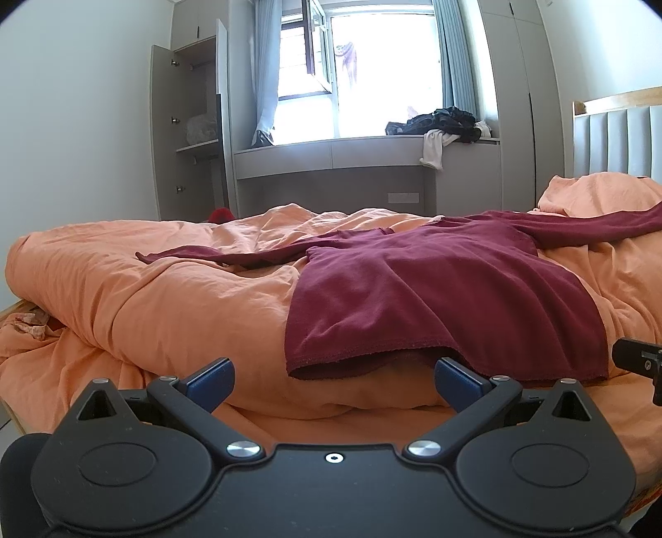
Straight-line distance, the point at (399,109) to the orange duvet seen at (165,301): 2.7 metres.
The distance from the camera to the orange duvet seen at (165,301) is 0.4 metres.
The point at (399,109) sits 2.4 metres from the camera.
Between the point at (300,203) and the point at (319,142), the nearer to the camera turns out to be the point at (319,142).
